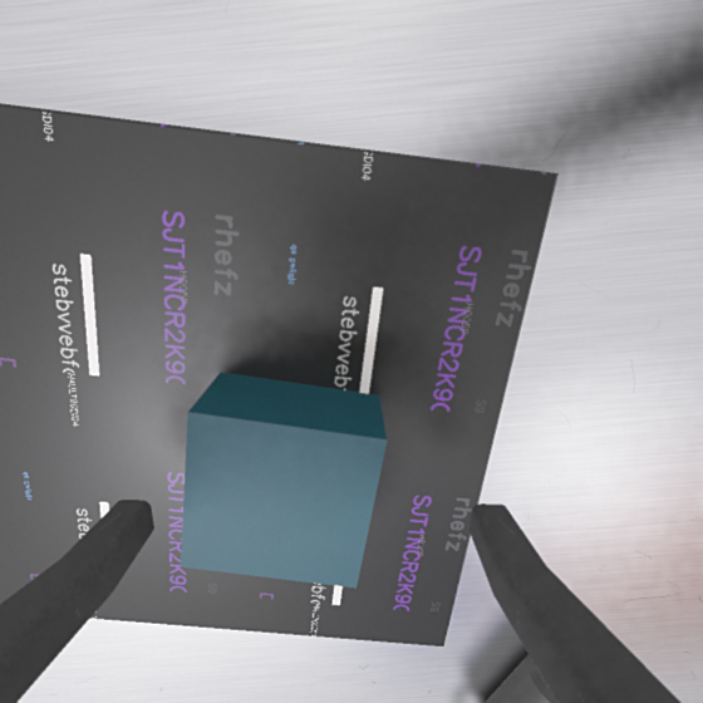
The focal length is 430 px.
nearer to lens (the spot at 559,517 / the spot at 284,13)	spot at 284,13
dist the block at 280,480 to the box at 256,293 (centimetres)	5
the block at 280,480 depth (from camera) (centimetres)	10
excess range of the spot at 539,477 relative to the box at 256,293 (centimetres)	4
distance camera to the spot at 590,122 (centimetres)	12
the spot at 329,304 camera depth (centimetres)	12
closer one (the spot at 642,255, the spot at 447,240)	spot at 447,240
